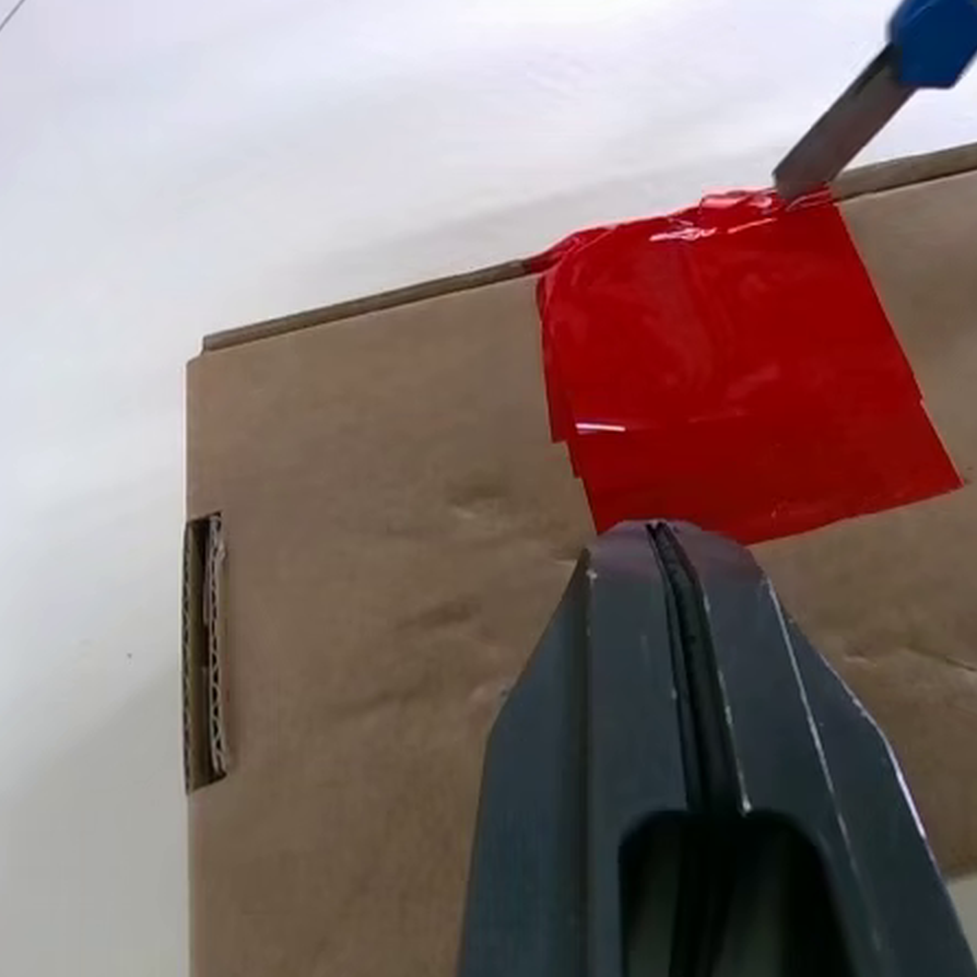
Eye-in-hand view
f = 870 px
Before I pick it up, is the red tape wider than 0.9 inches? Yes
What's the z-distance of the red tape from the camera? About 5.0 inches.
